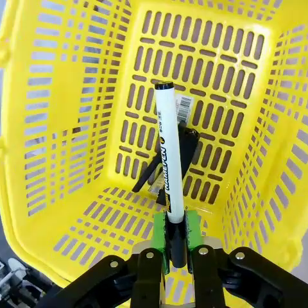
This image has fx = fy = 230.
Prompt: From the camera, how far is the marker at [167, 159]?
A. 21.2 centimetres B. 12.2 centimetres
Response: B

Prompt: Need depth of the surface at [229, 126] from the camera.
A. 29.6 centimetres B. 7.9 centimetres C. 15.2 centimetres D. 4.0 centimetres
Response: A

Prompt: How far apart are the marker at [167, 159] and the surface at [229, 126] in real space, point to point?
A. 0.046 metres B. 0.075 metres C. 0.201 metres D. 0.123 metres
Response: C

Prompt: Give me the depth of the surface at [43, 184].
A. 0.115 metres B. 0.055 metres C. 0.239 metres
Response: C

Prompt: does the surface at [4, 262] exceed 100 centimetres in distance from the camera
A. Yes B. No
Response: A

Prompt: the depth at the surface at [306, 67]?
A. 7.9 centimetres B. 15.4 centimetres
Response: B

